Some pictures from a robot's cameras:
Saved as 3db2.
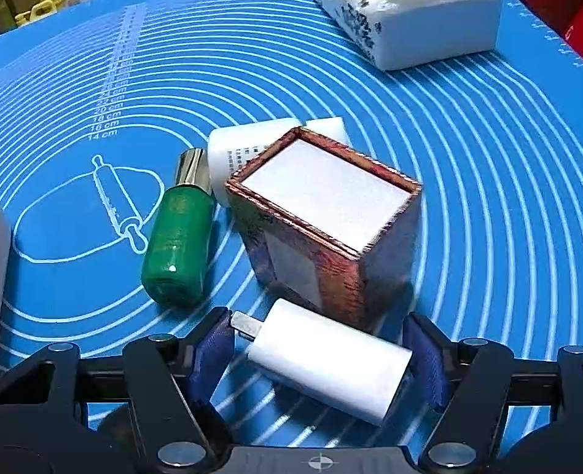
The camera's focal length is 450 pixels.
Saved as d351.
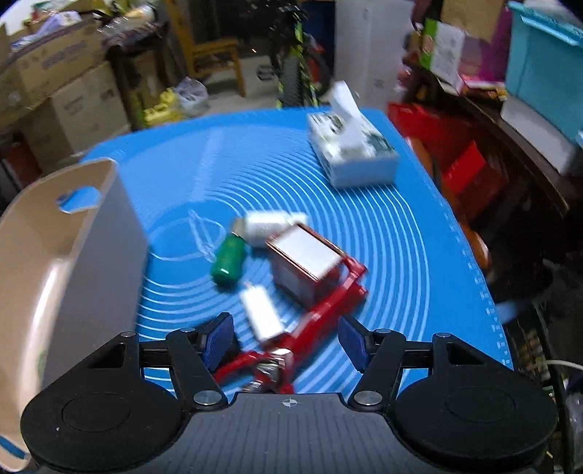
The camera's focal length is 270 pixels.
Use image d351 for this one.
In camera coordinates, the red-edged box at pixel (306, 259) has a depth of 21.5 cm.
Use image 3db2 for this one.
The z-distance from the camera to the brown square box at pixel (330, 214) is 14.0 cm.
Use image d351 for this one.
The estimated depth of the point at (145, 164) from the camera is 42.3 cm.
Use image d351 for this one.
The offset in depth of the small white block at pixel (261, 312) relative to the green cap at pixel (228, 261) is -4.8 cm.
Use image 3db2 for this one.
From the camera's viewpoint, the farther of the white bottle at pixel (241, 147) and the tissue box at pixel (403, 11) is the tissue box.
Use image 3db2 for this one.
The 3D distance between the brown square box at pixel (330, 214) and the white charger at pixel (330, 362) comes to 4.5 cm.
